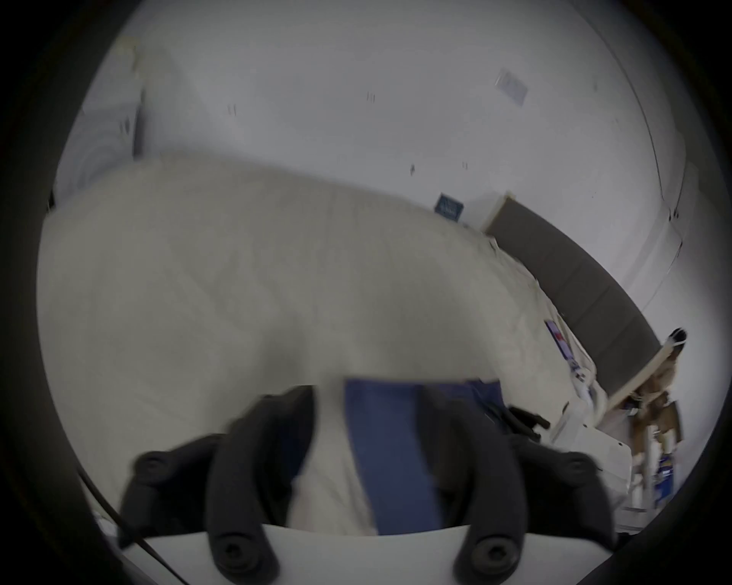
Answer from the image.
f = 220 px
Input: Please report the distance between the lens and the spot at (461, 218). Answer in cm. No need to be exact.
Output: 120
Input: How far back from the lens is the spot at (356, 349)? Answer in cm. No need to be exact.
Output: 26
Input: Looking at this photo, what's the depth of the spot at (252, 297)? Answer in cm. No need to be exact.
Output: 26
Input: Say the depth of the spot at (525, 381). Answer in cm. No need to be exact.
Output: 34
